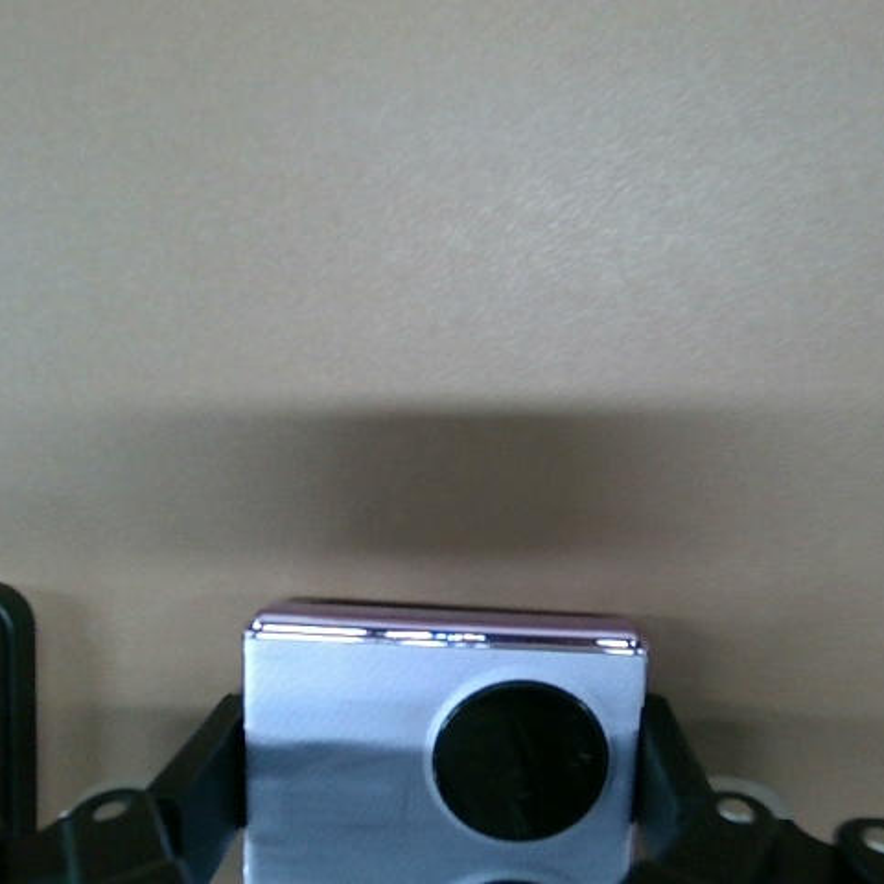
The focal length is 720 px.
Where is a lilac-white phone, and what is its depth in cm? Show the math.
Position in the image: (442, 739)
Edge pixels: (247, 742), (636, 742)
Apparent size = 636 - 247 = 389 px
True size ≈ 7.2 cm
Distance = focal length · true size / apparent size = 720 · 7.2 / 389 = 13.3 cm
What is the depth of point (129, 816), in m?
0.107
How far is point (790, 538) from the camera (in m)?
0.139
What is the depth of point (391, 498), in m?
0.143
